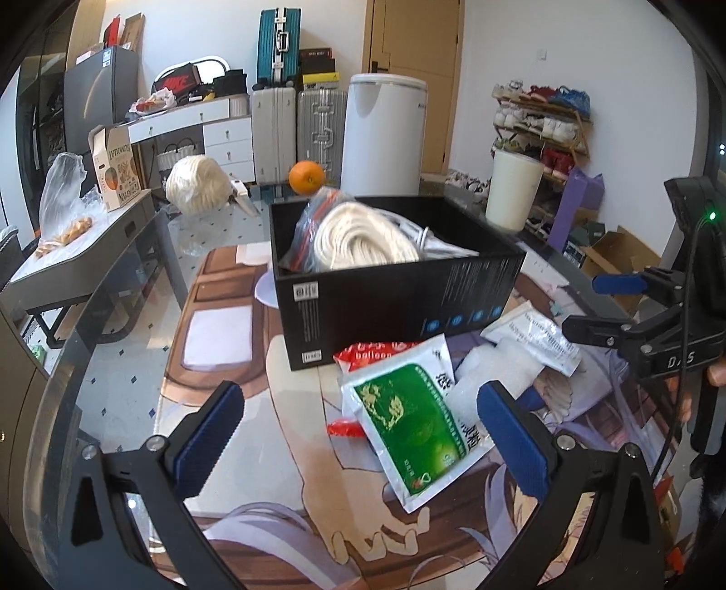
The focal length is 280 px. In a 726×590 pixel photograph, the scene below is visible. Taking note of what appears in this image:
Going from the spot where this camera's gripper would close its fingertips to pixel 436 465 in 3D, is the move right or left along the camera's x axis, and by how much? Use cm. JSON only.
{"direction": "right", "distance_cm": 3.9}

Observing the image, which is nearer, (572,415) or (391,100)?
(572,415)

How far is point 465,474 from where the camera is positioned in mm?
127

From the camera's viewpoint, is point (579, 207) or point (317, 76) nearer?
point (579, 207)

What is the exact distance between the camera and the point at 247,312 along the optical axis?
8.64 inches

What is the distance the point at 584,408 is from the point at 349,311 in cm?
19.7

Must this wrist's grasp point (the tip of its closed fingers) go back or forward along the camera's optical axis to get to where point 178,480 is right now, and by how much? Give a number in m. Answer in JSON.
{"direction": "back", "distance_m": 0.080}

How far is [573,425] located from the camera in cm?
14.4

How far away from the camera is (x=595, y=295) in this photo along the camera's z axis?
28.3cm

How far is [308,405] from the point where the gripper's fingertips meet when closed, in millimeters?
51

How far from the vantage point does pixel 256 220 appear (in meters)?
0.38

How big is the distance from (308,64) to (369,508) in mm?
2176

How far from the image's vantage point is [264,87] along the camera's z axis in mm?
1346

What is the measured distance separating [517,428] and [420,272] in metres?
0.10

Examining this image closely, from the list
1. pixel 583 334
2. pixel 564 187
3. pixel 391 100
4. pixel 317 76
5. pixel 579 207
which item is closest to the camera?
pixel 583 334

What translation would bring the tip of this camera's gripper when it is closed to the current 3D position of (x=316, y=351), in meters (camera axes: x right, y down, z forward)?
(-0.028, -0.004, 0.041)

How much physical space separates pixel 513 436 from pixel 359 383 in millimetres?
85

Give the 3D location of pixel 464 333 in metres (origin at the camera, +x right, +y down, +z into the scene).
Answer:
(0.084, 0.026, 0.216)

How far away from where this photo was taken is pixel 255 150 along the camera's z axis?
62.32 inches

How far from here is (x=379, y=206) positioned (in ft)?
0.81

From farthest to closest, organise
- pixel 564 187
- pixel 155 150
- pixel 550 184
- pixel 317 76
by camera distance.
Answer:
pixel 155 150
pixel 317 76
pixel 550 184
pixel 564 187

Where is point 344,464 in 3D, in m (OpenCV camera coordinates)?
(-0.009, 0.087, 0.131)

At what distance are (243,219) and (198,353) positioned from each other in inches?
10.11

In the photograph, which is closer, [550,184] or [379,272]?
[379,272]

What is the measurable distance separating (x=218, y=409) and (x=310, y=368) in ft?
0.33

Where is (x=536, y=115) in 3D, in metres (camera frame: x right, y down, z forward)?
(1.057, -1.125, 1.160)

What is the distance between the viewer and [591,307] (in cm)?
25.9
